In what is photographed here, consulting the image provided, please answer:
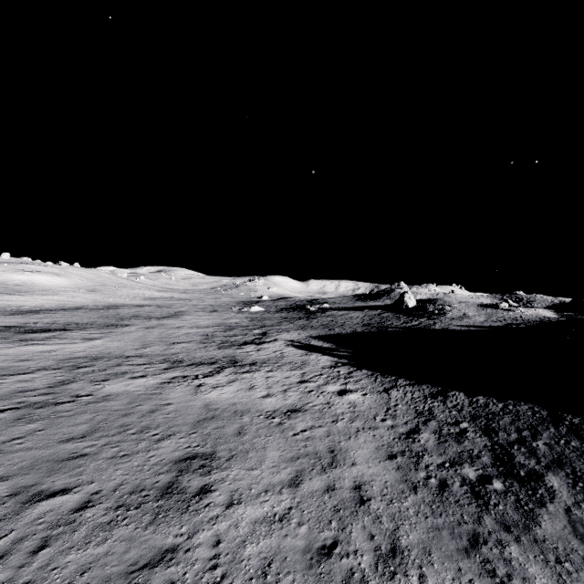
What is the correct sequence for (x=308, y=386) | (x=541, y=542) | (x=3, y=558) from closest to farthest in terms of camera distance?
(x=3, y=558), (x=541, y=542), (x=308, y=386)

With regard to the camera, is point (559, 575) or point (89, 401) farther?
point (89, 401)

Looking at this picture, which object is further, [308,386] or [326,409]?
[308,386]

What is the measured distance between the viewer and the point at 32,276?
70.5 meters

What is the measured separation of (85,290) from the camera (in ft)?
245

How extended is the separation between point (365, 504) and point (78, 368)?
2032cm

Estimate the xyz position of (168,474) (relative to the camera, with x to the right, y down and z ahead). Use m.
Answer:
(-4.19, 6.21, 9.91)

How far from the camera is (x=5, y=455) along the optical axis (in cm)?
1026

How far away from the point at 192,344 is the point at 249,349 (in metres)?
6.00

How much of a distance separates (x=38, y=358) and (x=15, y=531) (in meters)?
18.7

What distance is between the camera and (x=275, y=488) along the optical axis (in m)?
9.63

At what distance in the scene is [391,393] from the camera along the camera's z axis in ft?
61.9

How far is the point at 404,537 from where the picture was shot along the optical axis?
799cm

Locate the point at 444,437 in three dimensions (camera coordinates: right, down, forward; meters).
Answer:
(7.10, 6.76, 13.57)

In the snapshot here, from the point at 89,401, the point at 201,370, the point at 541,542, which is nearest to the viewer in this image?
the point at 541,542

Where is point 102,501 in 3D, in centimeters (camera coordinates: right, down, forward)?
(-554, 612, 854)

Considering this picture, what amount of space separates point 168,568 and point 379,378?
58.5ft

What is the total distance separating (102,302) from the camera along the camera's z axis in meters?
64.5

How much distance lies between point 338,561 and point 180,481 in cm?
543

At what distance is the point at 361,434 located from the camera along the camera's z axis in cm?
1358

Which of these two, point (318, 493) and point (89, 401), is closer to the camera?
point (318, 493)

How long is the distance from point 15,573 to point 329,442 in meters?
10.0

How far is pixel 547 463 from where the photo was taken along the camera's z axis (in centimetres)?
1164
